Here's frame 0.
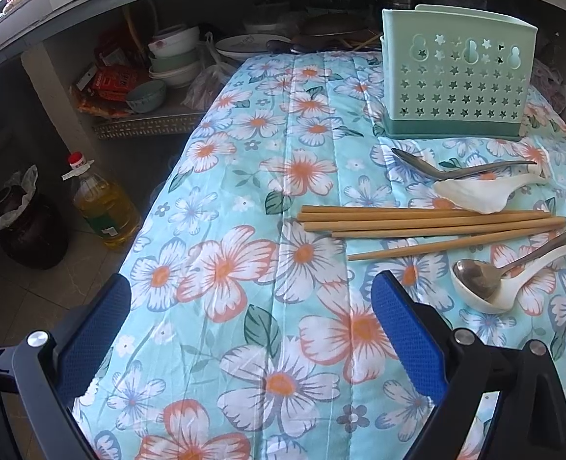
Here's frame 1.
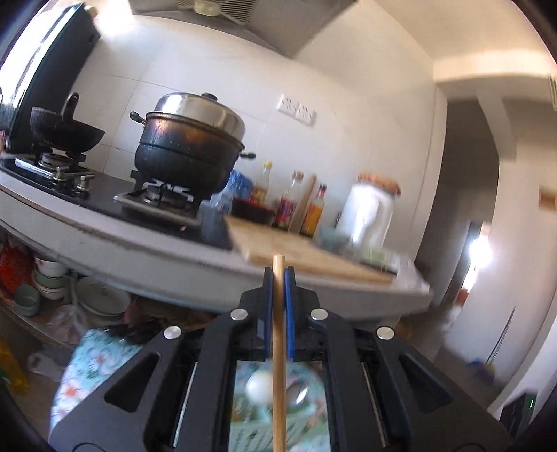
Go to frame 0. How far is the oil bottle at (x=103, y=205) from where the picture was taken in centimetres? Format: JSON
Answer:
{"estimate_cm": 74.5}
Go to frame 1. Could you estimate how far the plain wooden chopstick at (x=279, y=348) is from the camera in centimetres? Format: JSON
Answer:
{"estimate_cm": 10.3}
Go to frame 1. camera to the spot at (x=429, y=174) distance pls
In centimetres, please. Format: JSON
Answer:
{"estimate_cm": 135.1}
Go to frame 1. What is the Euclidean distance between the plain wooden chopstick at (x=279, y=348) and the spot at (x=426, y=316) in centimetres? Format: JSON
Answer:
{"estimate_cm": 391.8}
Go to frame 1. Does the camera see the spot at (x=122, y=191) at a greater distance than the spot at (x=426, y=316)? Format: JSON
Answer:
{"estimate": false}
